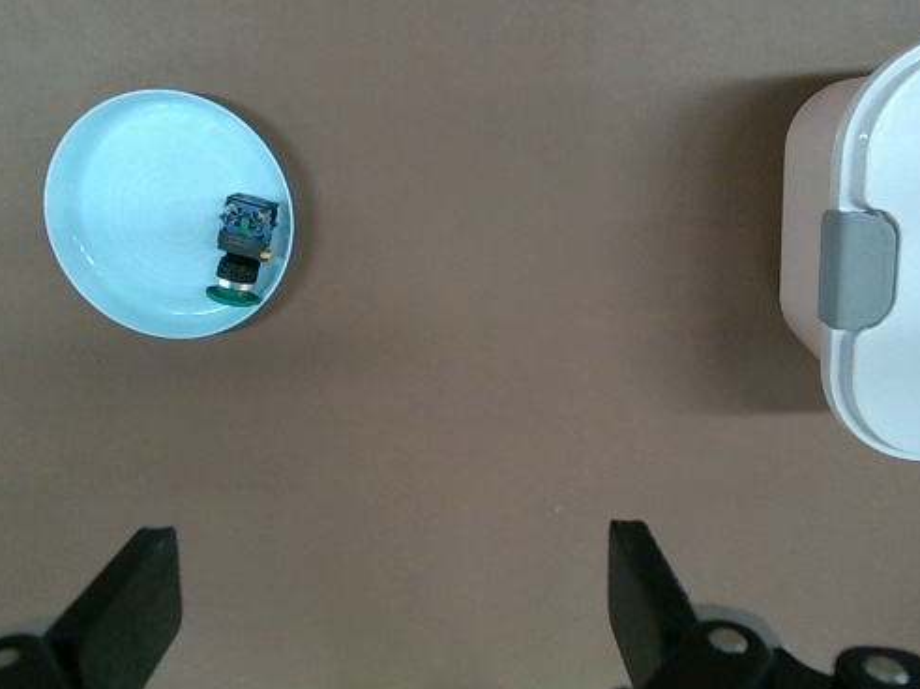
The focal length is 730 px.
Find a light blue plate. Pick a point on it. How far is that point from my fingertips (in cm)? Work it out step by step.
Where the fingertips would meet: pixel (398, 537), depth ≈ 16.4 cm
Light blue plate: pixel (145, 171), depth ≈ 54.3 cm
Forward = object depth - fingertip depth = 54.3 - 16.4 = 37.9 cm
Right of the fingertips ≈ -21.4 cm
Down from the fingertips ≈ -13.1 cm
Distance = √(forward² + right² + down²) = √(37.9² + (-21.4)² + (-13.1)²) = 45.5 cm
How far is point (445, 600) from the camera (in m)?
0.616
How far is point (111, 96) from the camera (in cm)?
53.3
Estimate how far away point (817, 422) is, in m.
0.564
